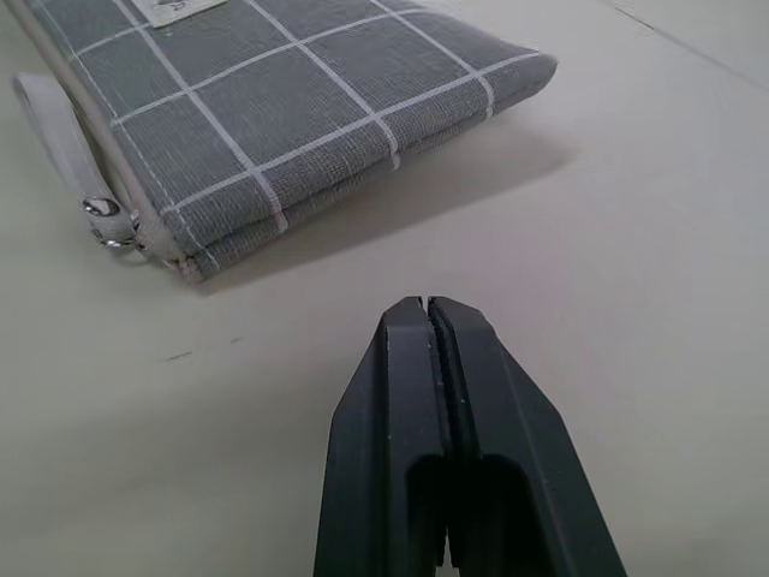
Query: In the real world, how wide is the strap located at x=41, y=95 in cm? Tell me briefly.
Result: The breadth of the strap located at x=41, y=95 is about 1.0 cm.
